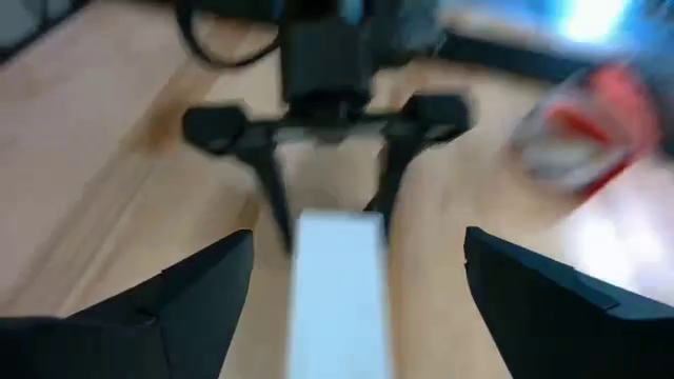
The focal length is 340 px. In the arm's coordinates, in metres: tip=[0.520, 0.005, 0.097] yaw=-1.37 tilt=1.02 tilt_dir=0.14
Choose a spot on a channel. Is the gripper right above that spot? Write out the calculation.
Channel: pixel (337, 284)
Where the gripper would land: (342, 325)
Error right in the image ≈ -0.003 m
Error up in the image ≈ 0.022 m
Image right, in the arm's axes = (cos(yaw), sin(yaw)) = (cos(-1.37), sin(-1.37)) = (0.199, -0.980)
Image up, in the arm's axes = (-sin(yaw), cos(yaw)) = (0.980, 0.199)
Move = error right * image right + error up * image up = -0.003 * (0.199, -0.980) + 0.022 * (0.980, 0.199) = (0.021, 0.007) m
New position = tip + move = (0.520, 0.005) + (0.021, 0.007) = (0.541, 0.012) m
Distance to move = sqrt(0.021^2 + 0.007^2) = 0.022 m
Lined up (within 0.02 m)? 0.022 >= 0.02, so no
